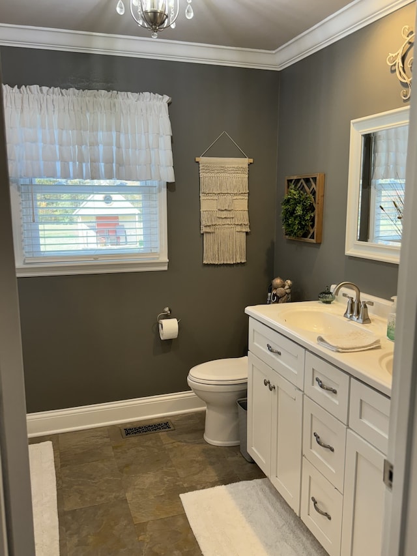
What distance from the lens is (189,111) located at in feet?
10.5

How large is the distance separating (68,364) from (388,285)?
2082mm

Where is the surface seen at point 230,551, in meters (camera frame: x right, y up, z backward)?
(0.10, -1.22, -2.13)

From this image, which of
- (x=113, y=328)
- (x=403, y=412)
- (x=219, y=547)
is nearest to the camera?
(x=403, y=412)

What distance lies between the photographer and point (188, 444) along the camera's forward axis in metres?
3.04

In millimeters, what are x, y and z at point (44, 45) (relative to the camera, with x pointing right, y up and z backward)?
(-984, 1392, -2863)

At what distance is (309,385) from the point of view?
205 cm

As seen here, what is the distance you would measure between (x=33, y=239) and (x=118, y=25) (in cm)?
138

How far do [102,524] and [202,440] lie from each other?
3.00 feet

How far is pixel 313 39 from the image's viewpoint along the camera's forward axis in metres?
2.83

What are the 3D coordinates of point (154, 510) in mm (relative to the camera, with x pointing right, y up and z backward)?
(-272, -1179, -2418)

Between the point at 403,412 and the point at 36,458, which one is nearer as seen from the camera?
the point at 403,412

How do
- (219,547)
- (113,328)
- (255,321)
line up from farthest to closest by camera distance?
(113,328)
(255,321)
(219,547)

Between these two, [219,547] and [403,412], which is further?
[219,547]

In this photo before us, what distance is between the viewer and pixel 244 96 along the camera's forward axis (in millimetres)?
3291

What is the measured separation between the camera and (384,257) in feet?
7.86

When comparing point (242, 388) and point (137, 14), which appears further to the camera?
point (242, 388)

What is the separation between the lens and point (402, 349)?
0.98 meters

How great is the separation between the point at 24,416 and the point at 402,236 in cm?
81

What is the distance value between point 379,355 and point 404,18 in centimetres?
157

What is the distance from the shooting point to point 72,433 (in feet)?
10.5

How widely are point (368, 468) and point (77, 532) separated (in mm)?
1426

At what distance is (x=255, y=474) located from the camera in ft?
8.89
